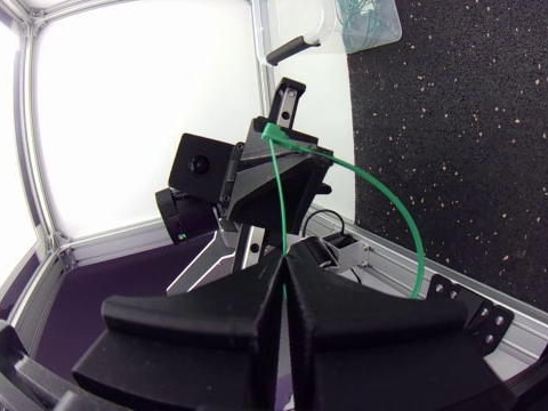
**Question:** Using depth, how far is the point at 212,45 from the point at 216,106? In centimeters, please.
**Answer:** About 19.7 centimeters.

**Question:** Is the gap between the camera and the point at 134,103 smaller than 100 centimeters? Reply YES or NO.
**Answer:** YES.

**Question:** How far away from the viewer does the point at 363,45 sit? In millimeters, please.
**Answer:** About 335 millimeters.

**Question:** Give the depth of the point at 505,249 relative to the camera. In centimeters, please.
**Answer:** About 24.2 centimeters.

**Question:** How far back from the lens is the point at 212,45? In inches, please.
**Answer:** About 25.9 inches.

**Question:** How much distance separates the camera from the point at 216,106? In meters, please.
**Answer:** About 0.722 meters.

